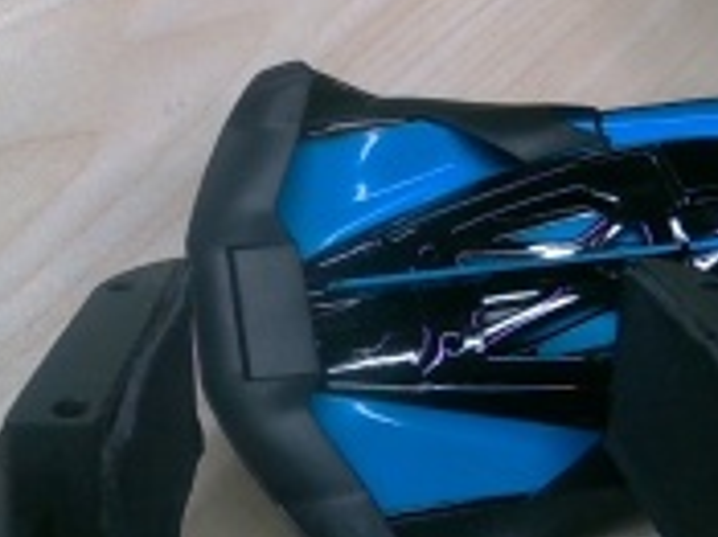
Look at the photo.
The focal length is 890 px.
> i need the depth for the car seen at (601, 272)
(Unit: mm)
102 millimetres
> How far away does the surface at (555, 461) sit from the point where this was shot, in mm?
96 millimetres
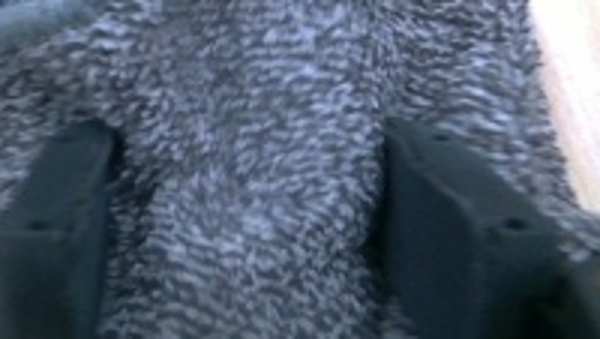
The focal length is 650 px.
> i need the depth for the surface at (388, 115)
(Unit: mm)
103 millimetres
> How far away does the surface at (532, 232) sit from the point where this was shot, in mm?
74 millimetres
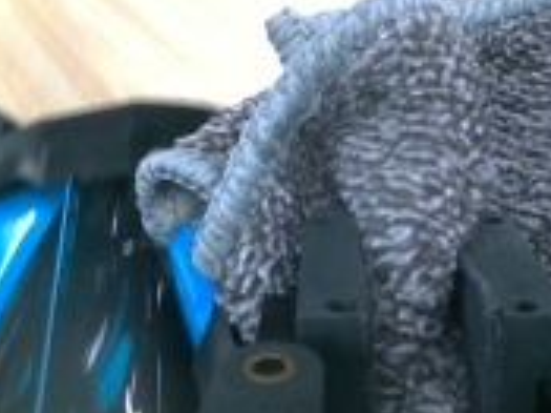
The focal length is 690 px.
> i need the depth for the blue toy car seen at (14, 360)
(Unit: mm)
112 millimetres
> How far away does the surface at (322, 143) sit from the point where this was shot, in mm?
96 millimetres
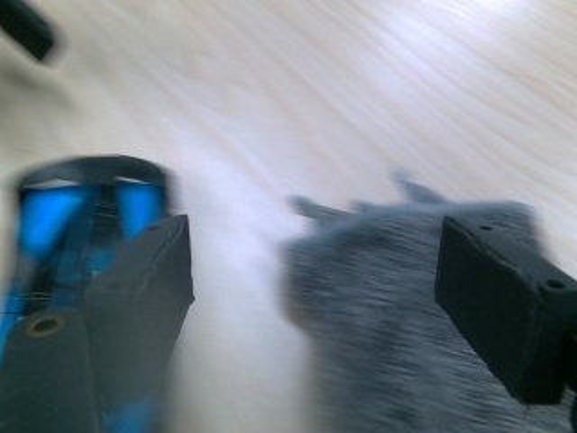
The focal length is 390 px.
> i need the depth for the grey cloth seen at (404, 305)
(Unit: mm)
176 millimetres
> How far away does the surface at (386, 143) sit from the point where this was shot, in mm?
222 millimetres
